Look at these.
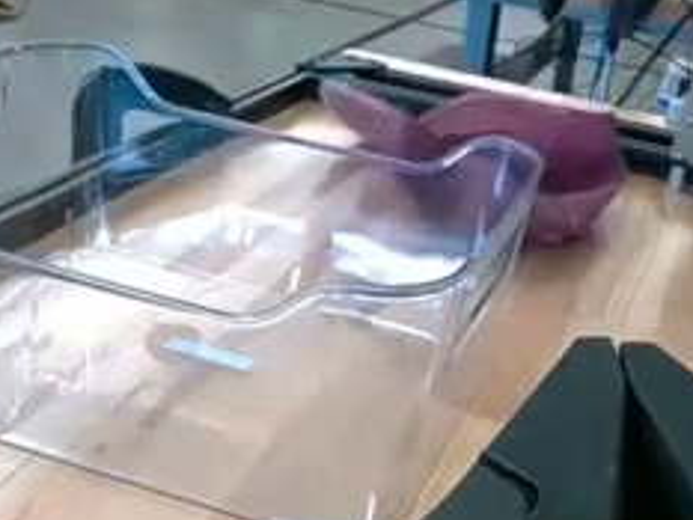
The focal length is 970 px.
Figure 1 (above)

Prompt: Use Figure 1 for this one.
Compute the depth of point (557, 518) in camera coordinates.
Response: Approximately 65 mm

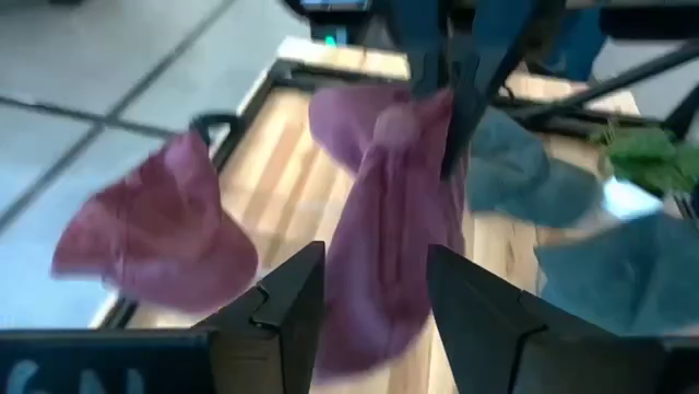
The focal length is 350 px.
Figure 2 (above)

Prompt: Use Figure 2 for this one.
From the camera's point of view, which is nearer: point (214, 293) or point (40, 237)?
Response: Point (214, 293)

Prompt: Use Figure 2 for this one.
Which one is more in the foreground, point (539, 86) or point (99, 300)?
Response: Point (539, 86)

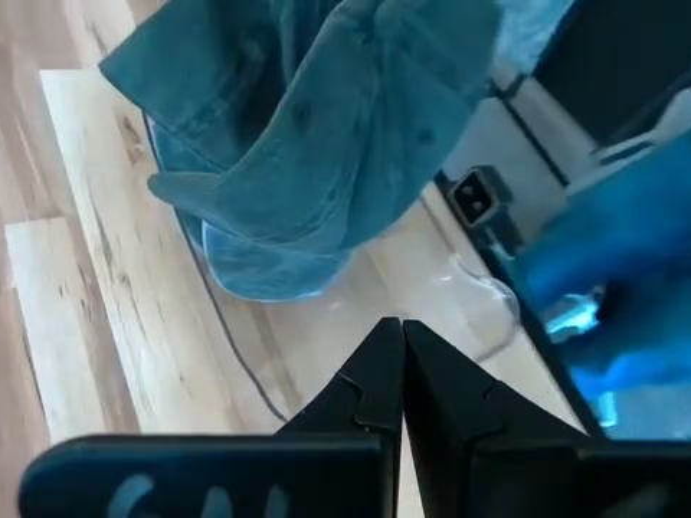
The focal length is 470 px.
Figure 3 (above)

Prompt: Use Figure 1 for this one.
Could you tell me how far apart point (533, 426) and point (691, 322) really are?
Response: Approximately 479 mm

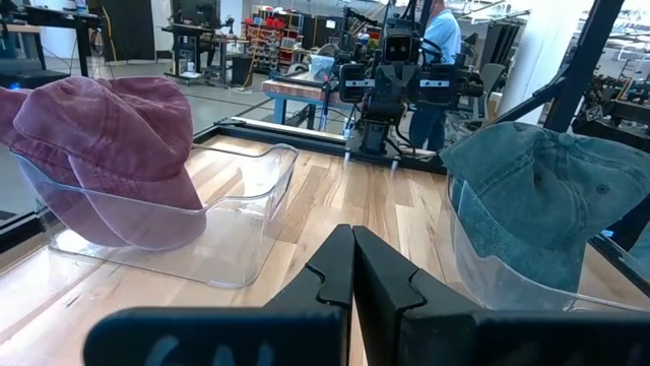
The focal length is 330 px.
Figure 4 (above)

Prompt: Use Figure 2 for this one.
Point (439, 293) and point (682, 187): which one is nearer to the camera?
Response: Point (439, 293)

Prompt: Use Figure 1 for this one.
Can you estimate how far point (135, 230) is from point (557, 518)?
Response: Approximately 522 mm

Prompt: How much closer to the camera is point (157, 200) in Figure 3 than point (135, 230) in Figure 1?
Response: 198 mm

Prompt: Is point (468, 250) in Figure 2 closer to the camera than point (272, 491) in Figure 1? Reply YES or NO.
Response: NO

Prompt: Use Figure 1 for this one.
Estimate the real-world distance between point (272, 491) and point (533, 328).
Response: Approximately 197 mm

